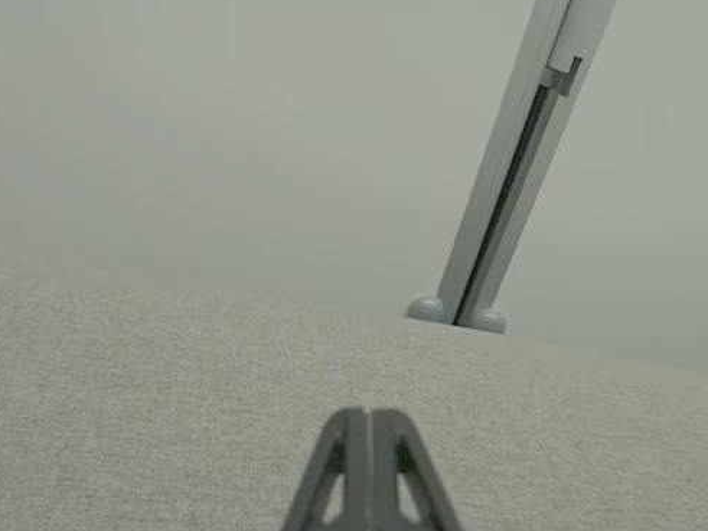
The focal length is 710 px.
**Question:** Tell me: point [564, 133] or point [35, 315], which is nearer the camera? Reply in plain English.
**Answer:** Out of point [564, 133] and point [35, 315], closest to the camera is point [35, 315].

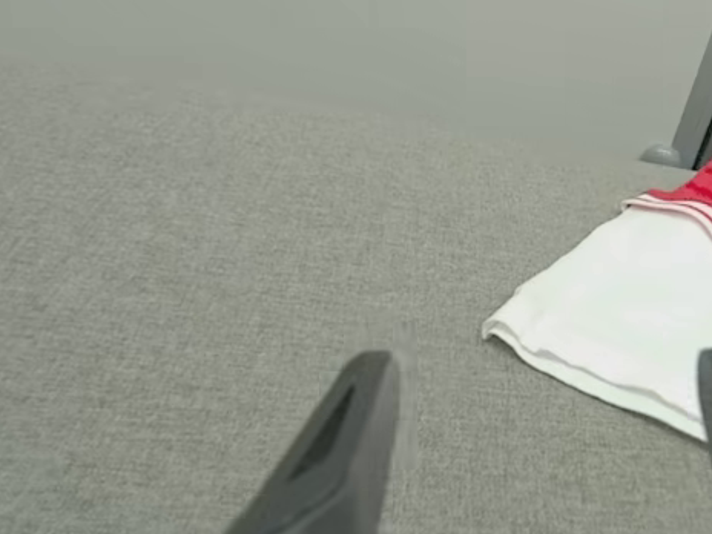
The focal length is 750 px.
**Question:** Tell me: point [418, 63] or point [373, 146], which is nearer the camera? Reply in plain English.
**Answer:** Out of point [418, 63] and point [373, 146], closest to the camera is point [373, 146].

